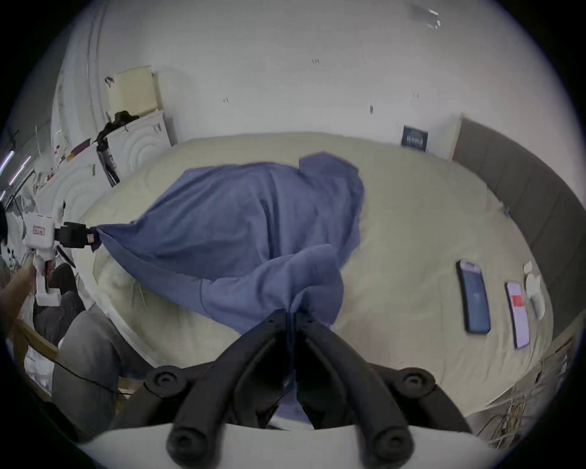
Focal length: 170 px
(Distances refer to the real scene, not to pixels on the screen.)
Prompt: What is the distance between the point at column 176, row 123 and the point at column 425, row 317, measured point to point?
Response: I'd say 1917 millimeters.

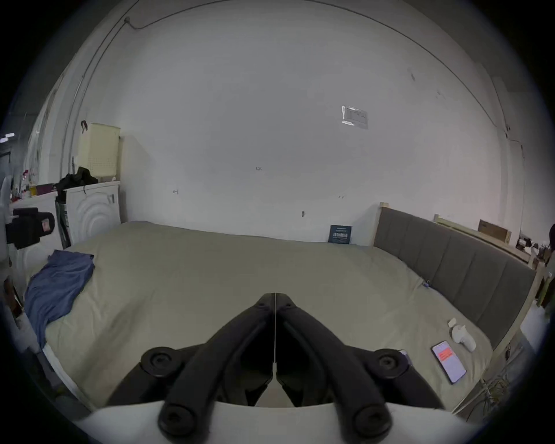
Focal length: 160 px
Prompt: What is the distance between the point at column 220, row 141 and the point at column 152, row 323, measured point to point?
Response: I'd say 1117 millimeters.

